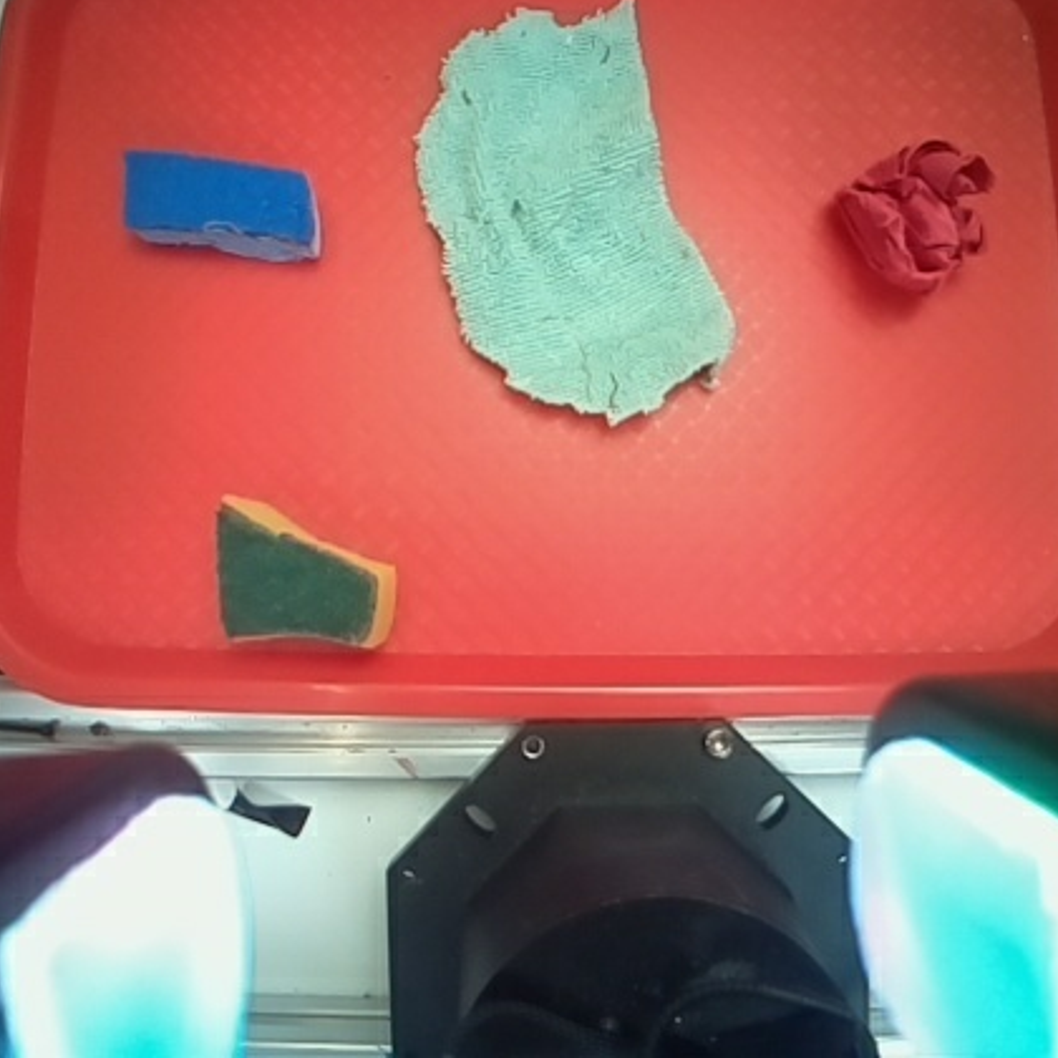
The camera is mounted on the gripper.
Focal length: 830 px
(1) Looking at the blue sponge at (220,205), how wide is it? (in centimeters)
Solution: Measured across, the blue sponge at (220,205) comes to 3.1 centimetres.
